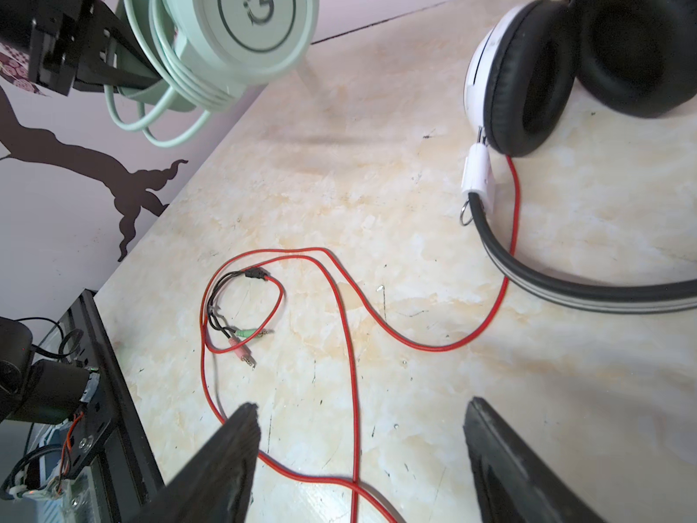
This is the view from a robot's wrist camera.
Operator: How much further away from here is the point at 435,267 than the point at 515,52?
Robot: 6.1 cm.
Operator: I need to know: is the mint-green headphones at 245,27 over 10 cm from the camera? Yes or no?
Robot: Yes
Operator: Distance of the point at 154,314 from the lens?
Robot: 44.3 cm or so.
Operator: If I'm looking through this camera, how far away is the point at 602,488?
Robot: It's roughly 14.1 cm from the lens.
Operator: So how far away from us is the point at 502,139 in this picture?
Robot: 21.5 cm from the camera.
Operator: The point at 138,283 nearer to the lens than the point at 593,46? Yes or no?
Robot: No
Operator: Next, the distance between the point at 602,488 and the mint-green headphones at 245,27.
Robot: I get 32.0 cm.
Operator: Estimate the true distance between the point at 154,314 and the point at 515,52.
Robot: My estimate is 51.0 cm.
